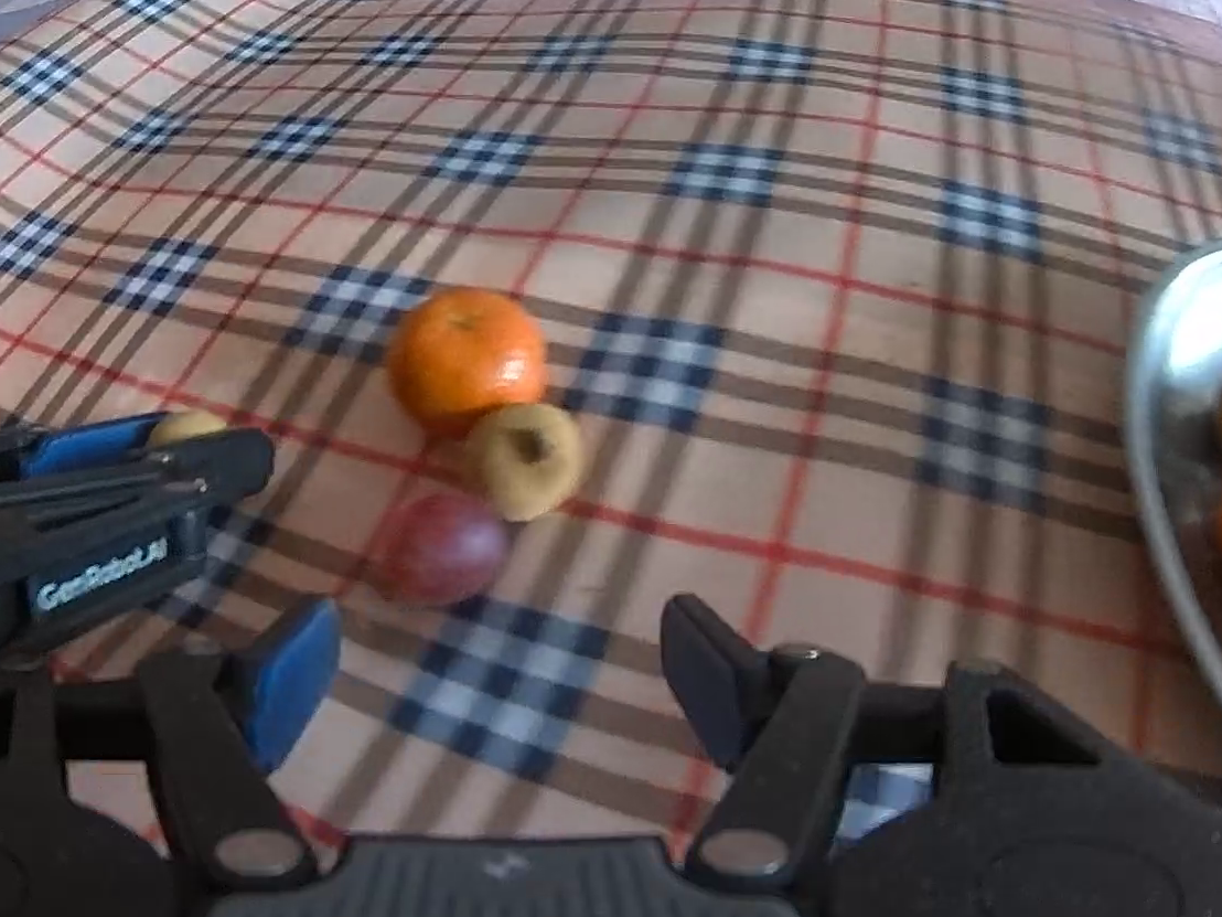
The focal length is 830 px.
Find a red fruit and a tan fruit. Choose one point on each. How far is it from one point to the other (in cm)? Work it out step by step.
Red fruit: at (446, 548), depth ≈ 18.4 cm
Tan fruit: at (523, 459), depth ≈ 19.4 cm
Difference across the image ≈ 2.6 cm
Depth difference = 19.4 - 18.4 = 1.0 cm
Distance = sqrt(difference across the image^2 + depth difference^2) = sqrt(2.6^2 + 1.0^2) = 2.8 cm
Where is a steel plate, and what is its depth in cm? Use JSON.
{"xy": [1191, 330], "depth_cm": 18.0}
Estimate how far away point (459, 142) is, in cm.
33.6
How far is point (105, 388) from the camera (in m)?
0.272
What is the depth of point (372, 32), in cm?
44.6
